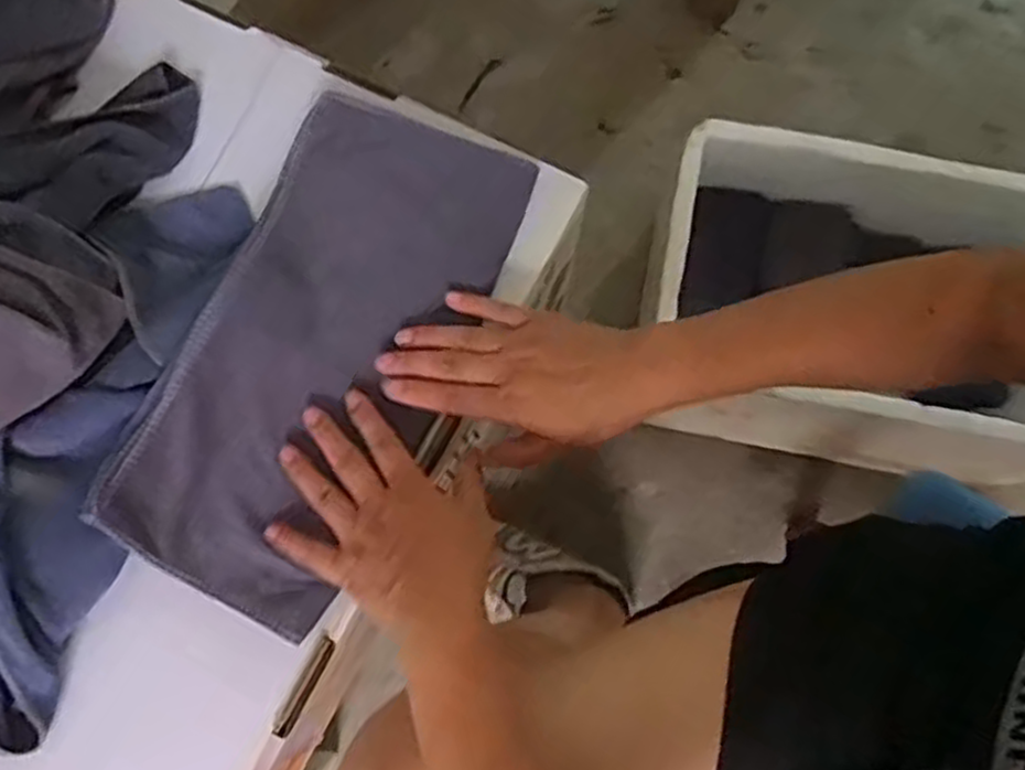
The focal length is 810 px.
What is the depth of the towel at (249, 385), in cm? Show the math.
Endpoints: (446, 132), (193, 586)
Real size ≈ 34.0 cm
Size in pixels = √((446 - 193)² + (586 - 132)²) = 520 px
Distance from the camera = focal length × real size / size in pixels = 810 × 34.0 / 520 = 53.0 cm
